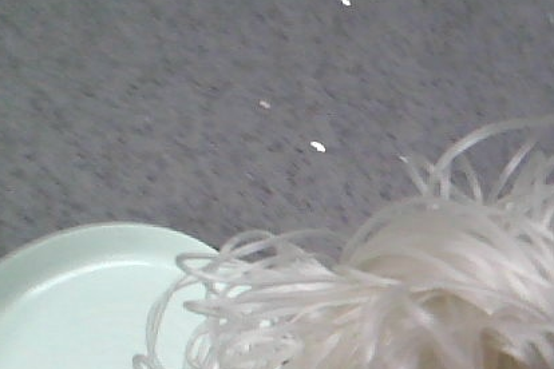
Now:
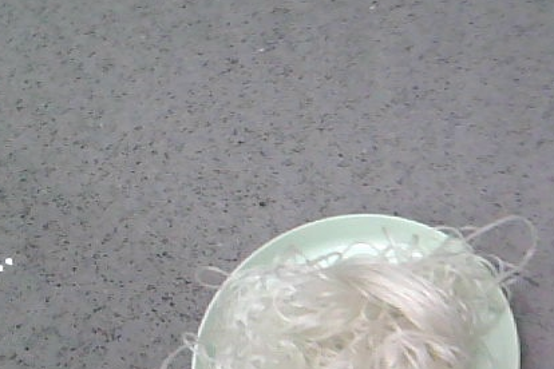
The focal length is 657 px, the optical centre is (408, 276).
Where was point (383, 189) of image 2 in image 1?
[138, 193]
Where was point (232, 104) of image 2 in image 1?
out of view
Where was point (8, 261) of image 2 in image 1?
out of view
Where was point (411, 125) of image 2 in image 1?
[173, 113]
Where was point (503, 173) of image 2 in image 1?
[280, 156]
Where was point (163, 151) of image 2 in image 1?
out of view
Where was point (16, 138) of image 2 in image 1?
out of view
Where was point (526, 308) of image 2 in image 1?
hidden
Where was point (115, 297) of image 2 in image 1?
out of view
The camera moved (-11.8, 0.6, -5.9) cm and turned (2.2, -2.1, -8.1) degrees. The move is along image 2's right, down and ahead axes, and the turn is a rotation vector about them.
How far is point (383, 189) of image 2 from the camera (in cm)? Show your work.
Match in image 1: (138, 193)
Lens distortion: small
Without the rotation = (138, 193) rotated by (-2.2, 2.1, 8.1) degrees = (179, 185)
Disparity in x = 179 - 383 = -204 px
Pixels from centre = 179 - 408 = -229 px
Depth = (focal length × move right - pixels from centre × move ahead) / disparity = (657 × (-11.8) - (-229) × (-5.9)) / (-204) = (-7752.6 - 1351.1) / (-204) = -9103.7 / (-204) = 44.6 cm
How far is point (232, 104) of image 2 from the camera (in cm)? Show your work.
Match in image 1: out of view, so can't triangulate
Estimated depth ≈ 48.8 cm
